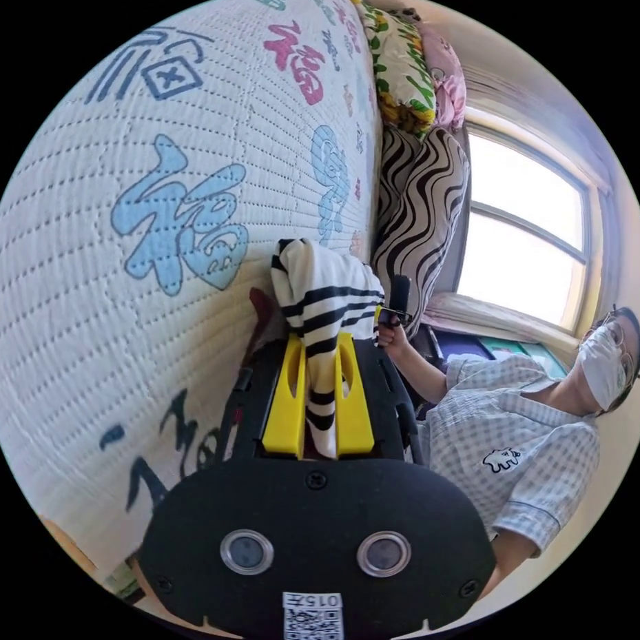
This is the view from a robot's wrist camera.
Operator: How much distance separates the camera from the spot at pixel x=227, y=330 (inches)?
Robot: 6.0 inches
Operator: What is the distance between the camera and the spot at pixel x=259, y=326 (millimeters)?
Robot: 194 millimeters
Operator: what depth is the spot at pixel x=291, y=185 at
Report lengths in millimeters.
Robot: 178 millimeters
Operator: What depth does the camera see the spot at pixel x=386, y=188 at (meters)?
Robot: 0.926 meters
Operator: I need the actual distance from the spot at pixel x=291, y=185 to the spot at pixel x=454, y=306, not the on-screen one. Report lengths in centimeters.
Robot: 140.7 centimeters
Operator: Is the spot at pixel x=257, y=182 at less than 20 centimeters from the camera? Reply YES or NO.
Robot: YES
